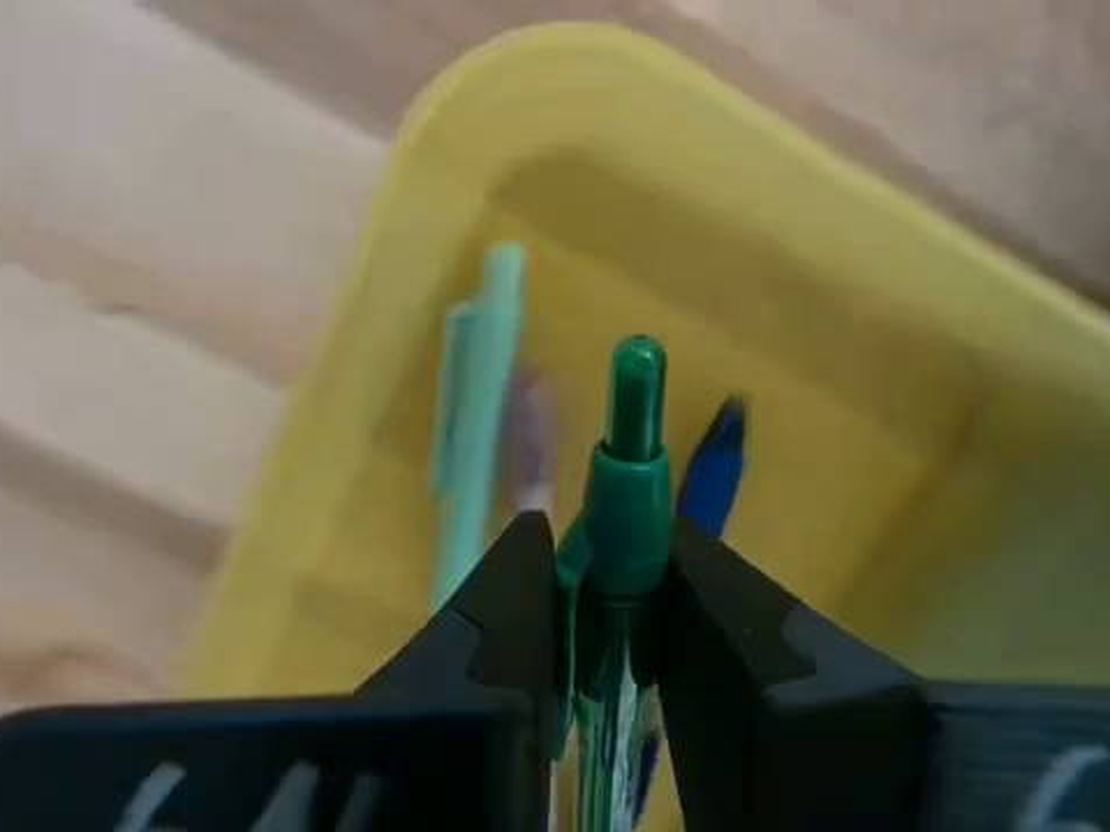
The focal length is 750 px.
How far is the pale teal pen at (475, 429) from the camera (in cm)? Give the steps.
Physical size ≈ 1.3 cm
Endpoints: (435, 423), (499, 434)
Apparent size = √((499 − 435)² + (434 − 423)²) = 65 px
Distance from the camera = focal length × physical size / apparent size = 750 × 1.3 / 65 = 15.0 cm
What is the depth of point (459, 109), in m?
0.133
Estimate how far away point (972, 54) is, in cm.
13.0
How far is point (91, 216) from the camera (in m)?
0.140
